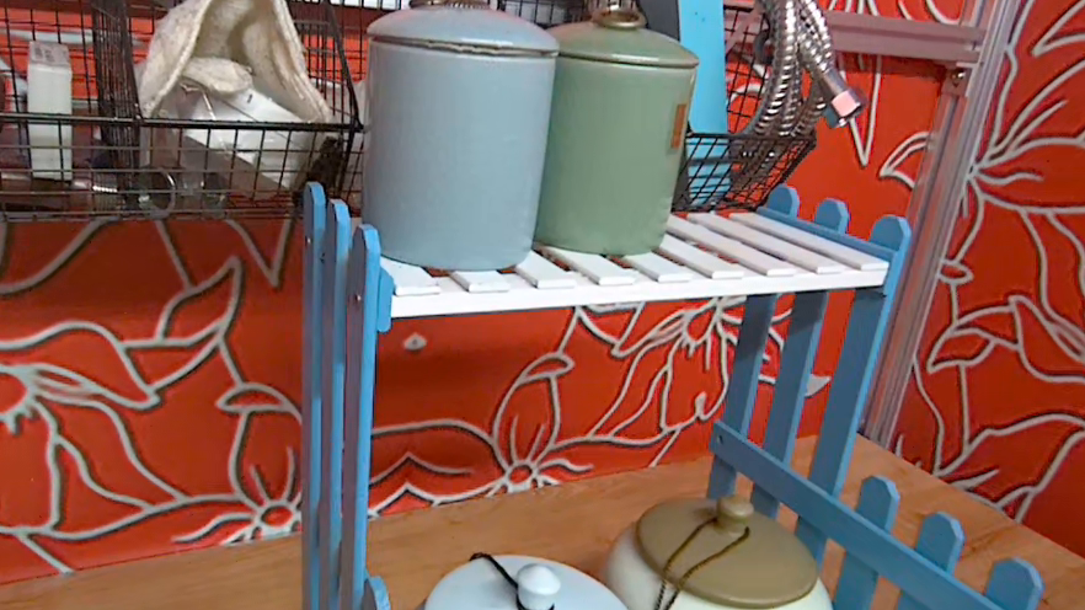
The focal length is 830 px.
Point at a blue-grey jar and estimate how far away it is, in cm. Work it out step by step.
Position in the image: (460, 63)
Opposite edges: (368, 126), (546, 134)
Size in pixels = sqrt((546 - 368)^2 + (134 - 126)^2) = 178 px
Actual size: about 7.1 cm
Distance from the camera = focal length * actual size / size in pixels = 830 * 7.1 / 178 = 33.1 cm
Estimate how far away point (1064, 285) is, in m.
0.793
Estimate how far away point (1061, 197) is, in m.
0.789
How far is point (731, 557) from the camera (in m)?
0.443
